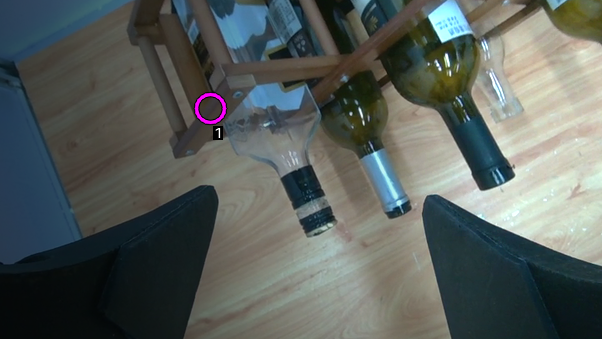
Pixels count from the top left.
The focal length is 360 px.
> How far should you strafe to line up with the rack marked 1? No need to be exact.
Left: 0.08 meters
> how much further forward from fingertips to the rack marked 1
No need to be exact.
0.10 meters
